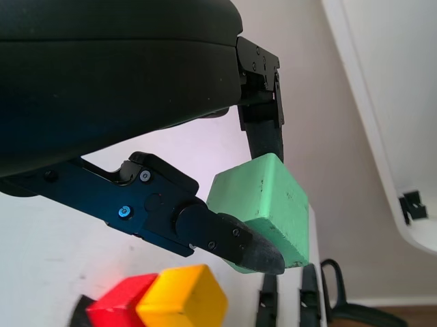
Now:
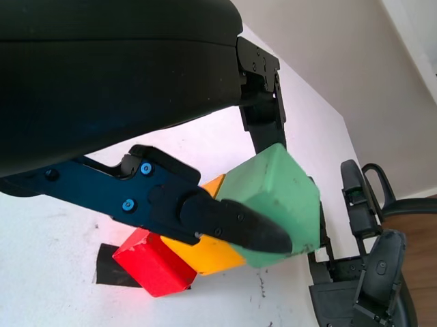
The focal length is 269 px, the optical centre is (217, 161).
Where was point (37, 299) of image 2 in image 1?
out of view
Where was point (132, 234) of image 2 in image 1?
[113, 290]
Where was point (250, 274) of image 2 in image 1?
out of view
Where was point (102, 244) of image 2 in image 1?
[82, 295]
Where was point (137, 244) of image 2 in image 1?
[117, 307]
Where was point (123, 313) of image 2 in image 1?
out of view
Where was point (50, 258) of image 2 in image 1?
[35, 300]
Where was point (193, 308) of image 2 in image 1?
out of view
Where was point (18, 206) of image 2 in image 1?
[26, 245]
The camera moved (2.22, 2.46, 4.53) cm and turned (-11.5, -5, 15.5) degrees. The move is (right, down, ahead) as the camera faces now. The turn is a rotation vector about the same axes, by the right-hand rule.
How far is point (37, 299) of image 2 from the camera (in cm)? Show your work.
In image 1: out of view, so can't triangulate
Depth by eye ~ 15.8 cm
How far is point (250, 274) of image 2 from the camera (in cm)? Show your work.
In image 1: out of view, so can't triangulate
Depth by eye ~ 28.8 cm
